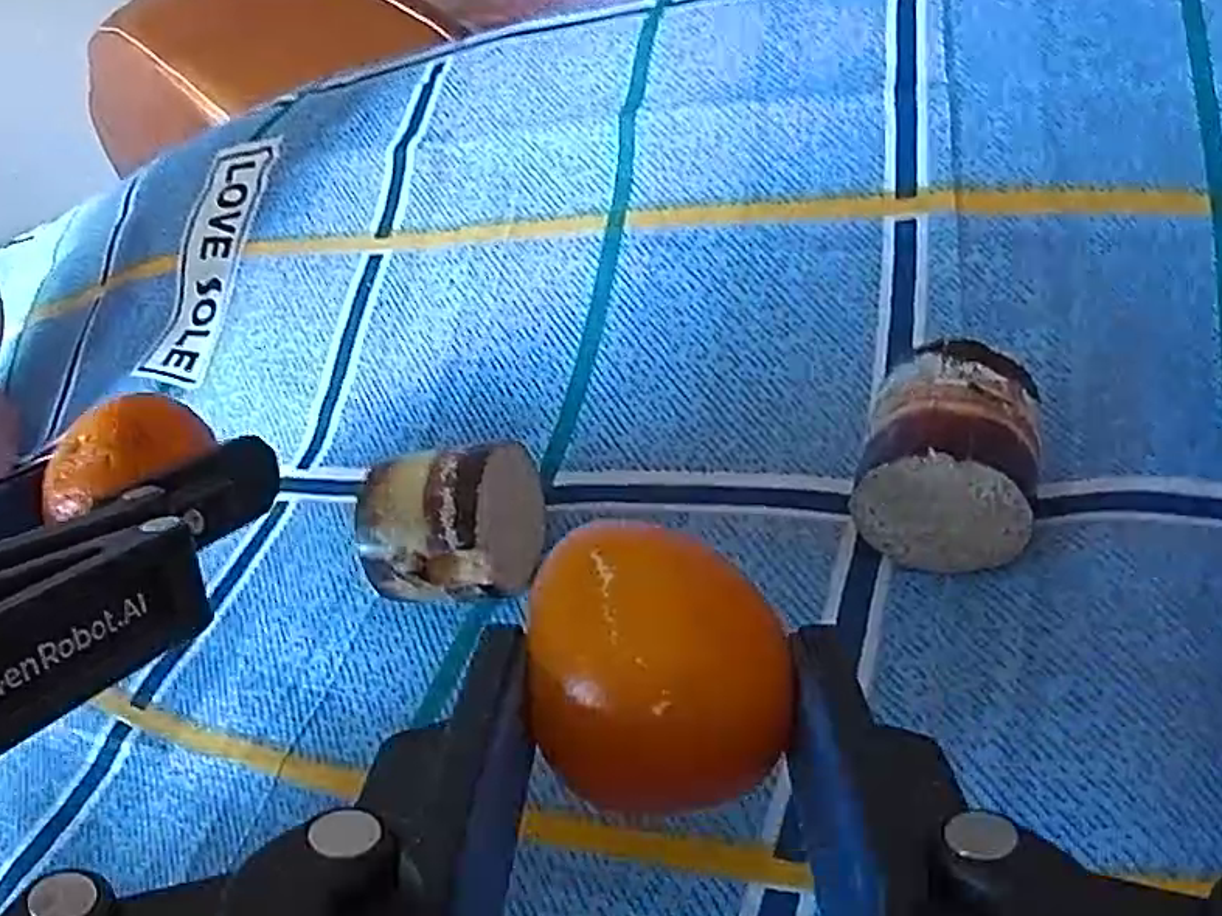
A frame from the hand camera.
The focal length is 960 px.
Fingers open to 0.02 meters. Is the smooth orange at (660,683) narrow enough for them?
no

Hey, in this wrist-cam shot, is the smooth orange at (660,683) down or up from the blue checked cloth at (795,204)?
down

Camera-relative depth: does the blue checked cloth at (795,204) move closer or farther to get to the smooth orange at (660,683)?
closer

